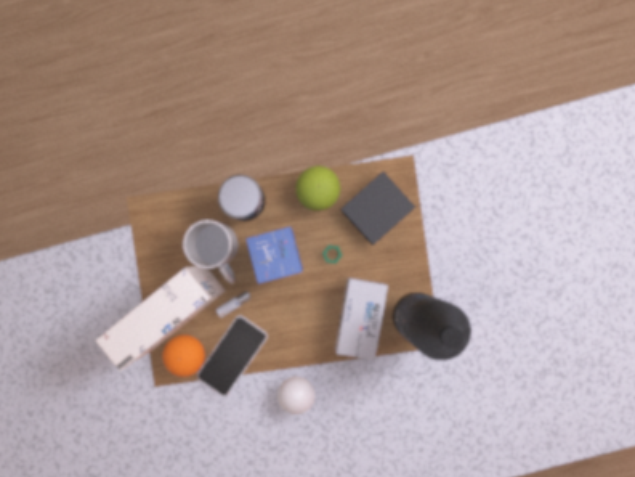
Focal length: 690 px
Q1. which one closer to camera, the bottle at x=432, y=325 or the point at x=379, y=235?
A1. the bottle at x=432, y=325

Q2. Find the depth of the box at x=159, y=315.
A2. 104.6 cm

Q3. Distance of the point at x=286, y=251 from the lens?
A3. 106.4 cm

